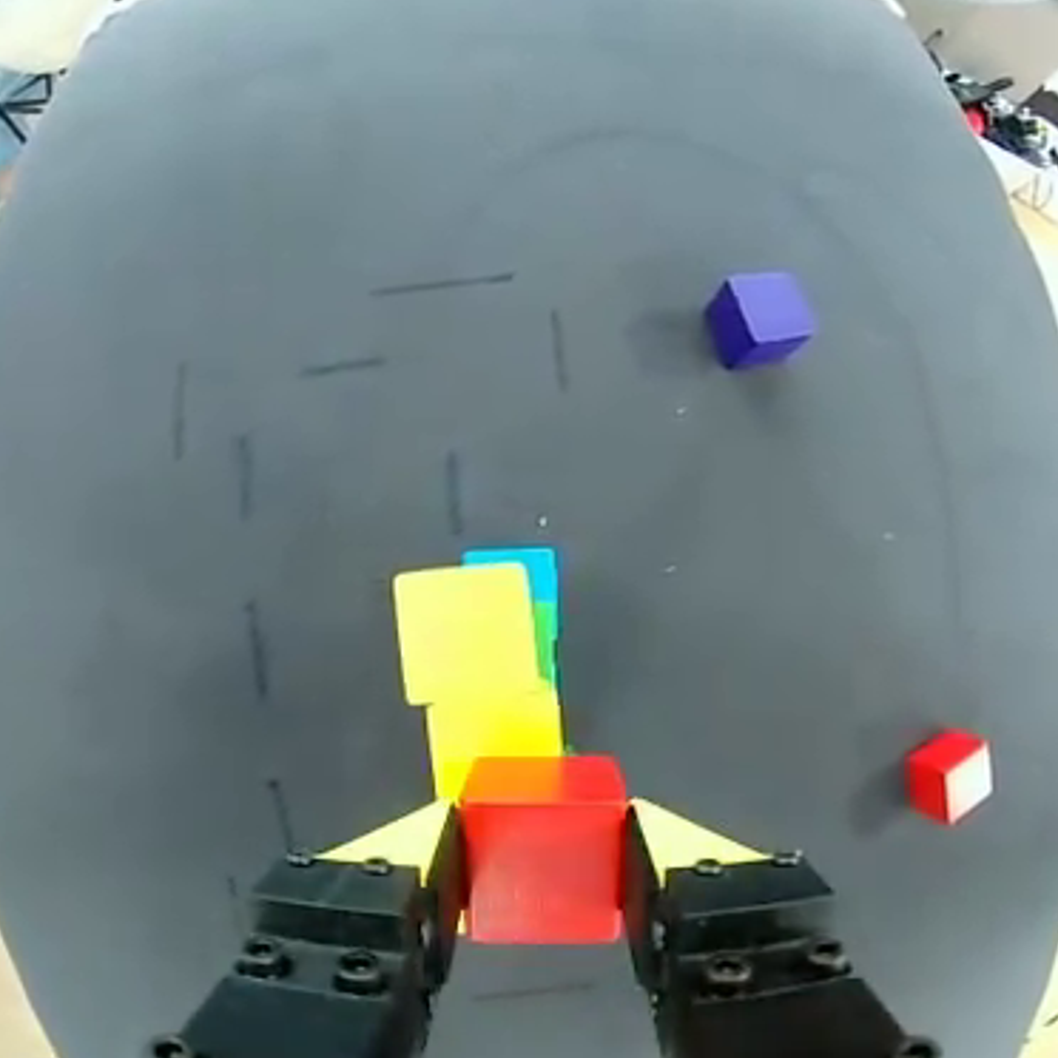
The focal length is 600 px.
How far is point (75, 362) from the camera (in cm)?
21.1
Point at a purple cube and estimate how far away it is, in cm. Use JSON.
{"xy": [760, 314], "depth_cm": 20.4}
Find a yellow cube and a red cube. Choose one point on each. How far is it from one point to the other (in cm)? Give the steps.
Yellow cube: at (465, 618), depth ≈ 13.4 cm
Red cube: at (951, 769), depth ≈ 20.5 cm
Difference in the image plane ≈ 20.7 cm
Depth difference = 20.5 - 13.4 = 7.1 cm
Total distance = √(difference in the image plane² + depth difference²) = √(20.7² + 7.1²) = 21.9 cm
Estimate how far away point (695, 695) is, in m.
0.227
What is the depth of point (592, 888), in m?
0.100
